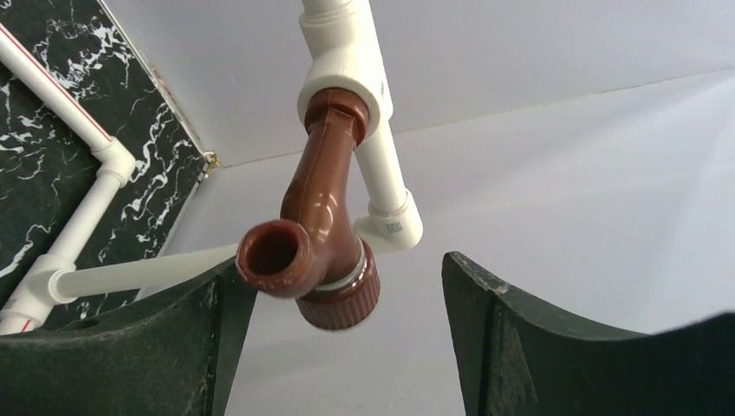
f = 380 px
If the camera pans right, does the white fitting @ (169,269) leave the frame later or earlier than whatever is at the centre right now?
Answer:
earlier
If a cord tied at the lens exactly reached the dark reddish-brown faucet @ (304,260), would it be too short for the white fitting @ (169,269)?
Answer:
yes
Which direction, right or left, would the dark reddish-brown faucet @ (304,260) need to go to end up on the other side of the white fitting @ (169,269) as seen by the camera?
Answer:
left
